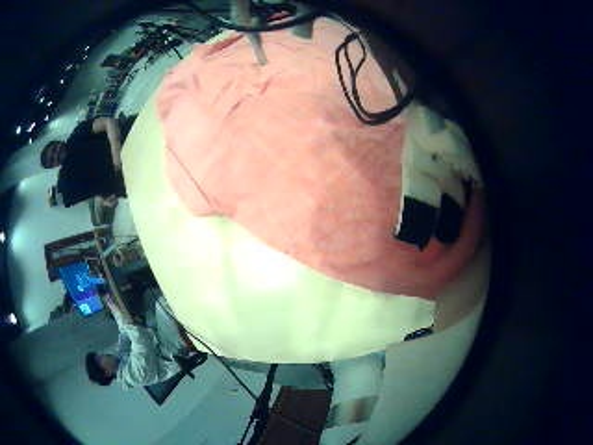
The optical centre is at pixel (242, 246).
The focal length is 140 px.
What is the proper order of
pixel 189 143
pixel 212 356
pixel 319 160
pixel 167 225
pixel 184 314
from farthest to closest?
pixel 212 356
pixel 184 314
pixel 167 225
pixel 189 143
pixel 319 160

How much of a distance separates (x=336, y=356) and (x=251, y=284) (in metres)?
0.19

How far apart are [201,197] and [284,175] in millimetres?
105

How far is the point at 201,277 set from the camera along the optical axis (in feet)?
0.82

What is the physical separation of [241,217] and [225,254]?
0.08 m

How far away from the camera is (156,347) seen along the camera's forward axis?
0.78 m

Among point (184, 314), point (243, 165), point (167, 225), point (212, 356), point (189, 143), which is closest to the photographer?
point (243, 165)

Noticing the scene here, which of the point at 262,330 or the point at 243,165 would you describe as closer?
the point at 243,165

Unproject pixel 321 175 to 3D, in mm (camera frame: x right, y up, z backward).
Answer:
(65, 59, -97)

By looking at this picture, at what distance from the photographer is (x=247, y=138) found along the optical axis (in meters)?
0.12

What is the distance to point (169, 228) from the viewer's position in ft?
0.87

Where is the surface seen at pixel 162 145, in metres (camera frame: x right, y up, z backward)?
(-0.167, 0.211, -0.221)

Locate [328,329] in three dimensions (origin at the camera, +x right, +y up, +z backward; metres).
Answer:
(0.123, -0.117, -0.158)

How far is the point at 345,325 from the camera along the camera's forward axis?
145mm

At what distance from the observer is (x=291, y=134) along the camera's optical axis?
94 mm

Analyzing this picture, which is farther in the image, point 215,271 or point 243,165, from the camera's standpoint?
point 215,271

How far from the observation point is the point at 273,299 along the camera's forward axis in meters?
0.19

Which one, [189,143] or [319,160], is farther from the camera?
[189,143]

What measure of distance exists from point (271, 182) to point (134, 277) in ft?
6.54

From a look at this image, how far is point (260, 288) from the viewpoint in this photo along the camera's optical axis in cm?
19.5

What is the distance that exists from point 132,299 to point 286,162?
1884mm

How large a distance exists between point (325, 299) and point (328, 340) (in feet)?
0.26

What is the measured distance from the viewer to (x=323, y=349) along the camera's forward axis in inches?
6.61
